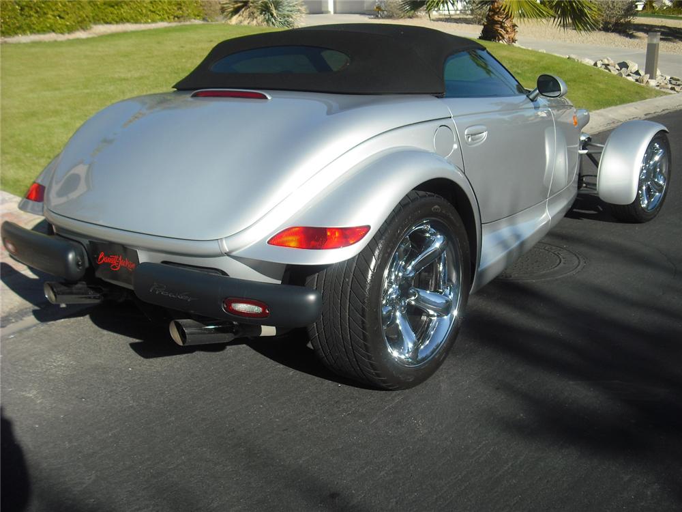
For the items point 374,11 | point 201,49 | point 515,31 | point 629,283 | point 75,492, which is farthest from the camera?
point 374,11

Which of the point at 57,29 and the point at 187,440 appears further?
the point at 57,29

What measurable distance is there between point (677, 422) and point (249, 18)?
702 inches

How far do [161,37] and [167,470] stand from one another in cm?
1458

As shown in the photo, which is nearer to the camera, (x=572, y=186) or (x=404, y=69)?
(x=404, y=69)

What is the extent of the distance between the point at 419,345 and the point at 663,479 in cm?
120

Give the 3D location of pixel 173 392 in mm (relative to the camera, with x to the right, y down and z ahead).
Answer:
(-801, 651, 3367)

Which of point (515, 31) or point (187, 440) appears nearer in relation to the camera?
point (187, 440)

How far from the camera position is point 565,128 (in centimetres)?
477

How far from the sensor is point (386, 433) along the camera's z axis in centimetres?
298

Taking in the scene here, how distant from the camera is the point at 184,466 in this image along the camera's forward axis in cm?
279

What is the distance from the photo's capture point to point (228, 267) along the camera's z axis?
2877 mm

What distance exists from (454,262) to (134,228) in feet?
5.02

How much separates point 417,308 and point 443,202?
21.9 inches

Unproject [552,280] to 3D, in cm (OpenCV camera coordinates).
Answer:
(139, 16, 461)

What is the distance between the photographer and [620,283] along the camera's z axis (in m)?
4.53

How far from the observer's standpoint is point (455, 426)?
3.01 metres

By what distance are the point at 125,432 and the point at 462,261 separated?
176cm

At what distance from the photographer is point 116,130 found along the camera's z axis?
3.53 metres

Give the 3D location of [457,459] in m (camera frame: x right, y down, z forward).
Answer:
(0.46, 0.80, 2.79)

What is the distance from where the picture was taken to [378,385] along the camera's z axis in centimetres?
315

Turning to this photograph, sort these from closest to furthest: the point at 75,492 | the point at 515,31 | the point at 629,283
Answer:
the point at 75,492
the point at 629,283
the point at 515,31

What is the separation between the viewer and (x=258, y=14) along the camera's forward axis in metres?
18.8
